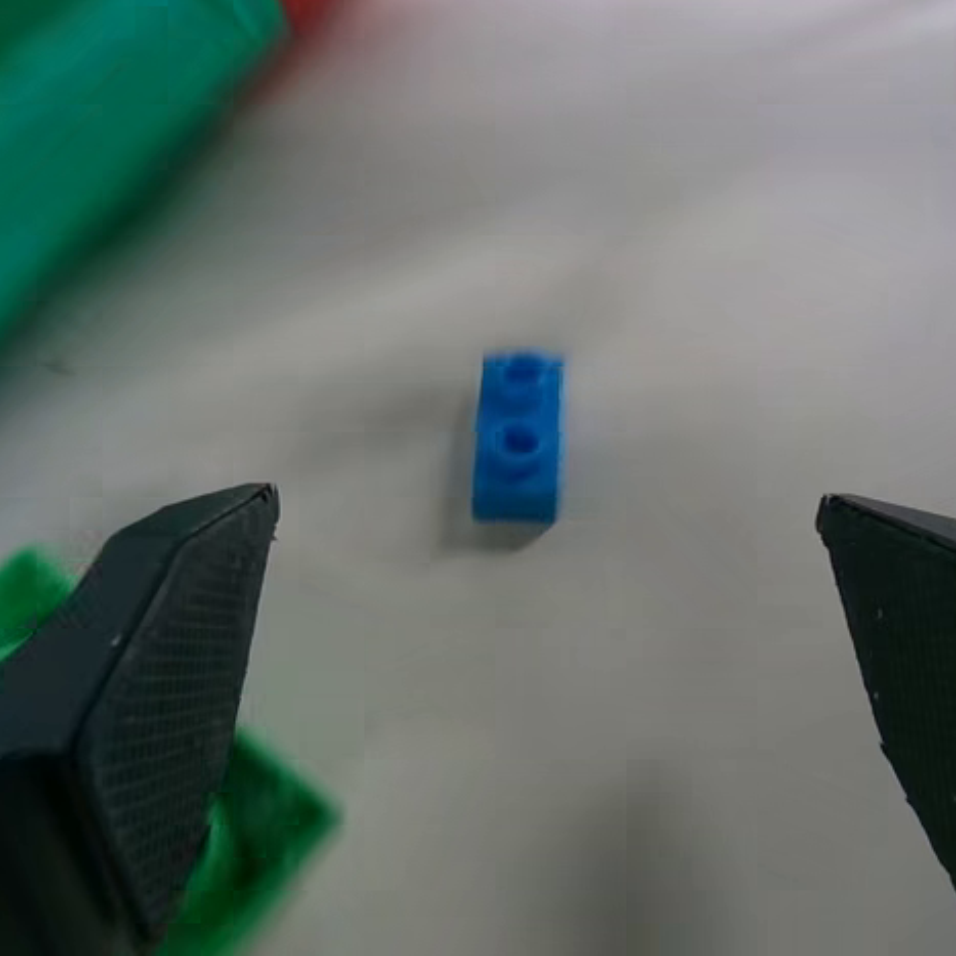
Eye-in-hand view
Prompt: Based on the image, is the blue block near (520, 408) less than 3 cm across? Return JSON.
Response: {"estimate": true}

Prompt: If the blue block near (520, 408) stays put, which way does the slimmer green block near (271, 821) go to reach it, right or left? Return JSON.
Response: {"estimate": "right"}

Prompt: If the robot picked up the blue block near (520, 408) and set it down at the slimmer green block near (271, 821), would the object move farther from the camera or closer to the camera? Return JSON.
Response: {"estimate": "closer"}

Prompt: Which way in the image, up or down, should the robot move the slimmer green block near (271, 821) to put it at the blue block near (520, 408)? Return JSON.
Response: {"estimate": "up"}

